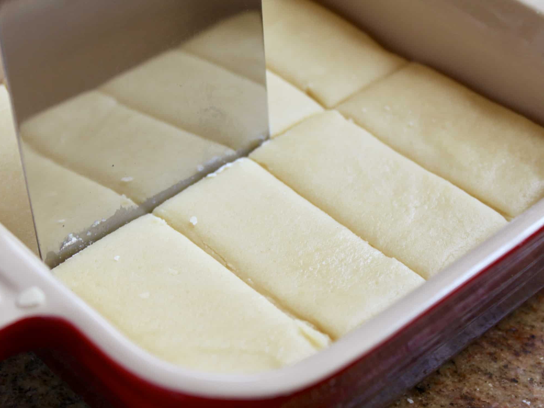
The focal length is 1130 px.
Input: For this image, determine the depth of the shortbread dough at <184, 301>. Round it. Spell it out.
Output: Seventeen inches
